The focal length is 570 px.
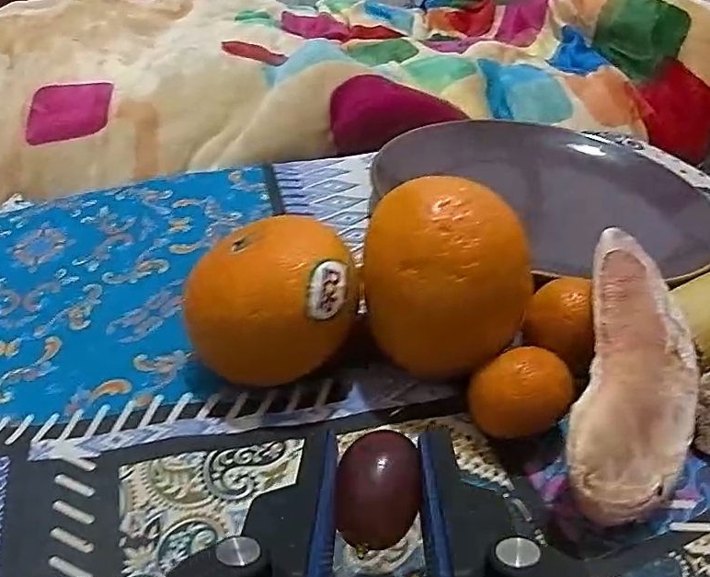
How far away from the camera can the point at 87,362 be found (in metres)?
0.20

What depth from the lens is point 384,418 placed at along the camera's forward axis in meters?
0.18

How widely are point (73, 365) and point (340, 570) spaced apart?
12.8 cm

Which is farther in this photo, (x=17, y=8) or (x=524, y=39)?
(x=524, y=39)

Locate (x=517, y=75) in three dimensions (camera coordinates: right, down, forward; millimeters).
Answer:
(198, -265, 646)

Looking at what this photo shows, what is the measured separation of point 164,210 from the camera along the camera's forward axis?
288mm

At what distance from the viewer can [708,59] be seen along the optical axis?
0.59m

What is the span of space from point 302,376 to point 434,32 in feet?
3.27

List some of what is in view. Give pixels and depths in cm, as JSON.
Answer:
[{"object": "small dark purple fruit", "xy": [377, 488], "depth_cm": 10.3}, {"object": "brown plate", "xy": [610, 196], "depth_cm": 30.8}, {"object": "pomelo wedge", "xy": [633, 380], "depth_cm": 15.4}]

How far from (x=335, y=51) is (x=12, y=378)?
47.4 centimetres

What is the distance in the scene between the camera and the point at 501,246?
0.17m

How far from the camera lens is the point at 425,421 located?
182 millimetres

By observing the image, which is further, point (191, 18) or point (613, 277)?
point (191, 18)

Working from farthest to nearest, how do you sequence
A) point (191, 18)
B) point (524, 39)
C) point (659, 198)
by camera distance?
point (524, 39) → point (191, 18) → point (659, 198)

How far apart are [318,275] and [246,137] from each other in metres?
0.35

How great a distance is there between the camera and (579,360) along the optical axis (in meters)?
0.19

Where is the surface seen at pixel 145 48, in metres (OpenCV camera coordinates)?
(-0.263, -0.299, 0.626)

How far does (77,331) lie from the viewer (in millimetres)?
212
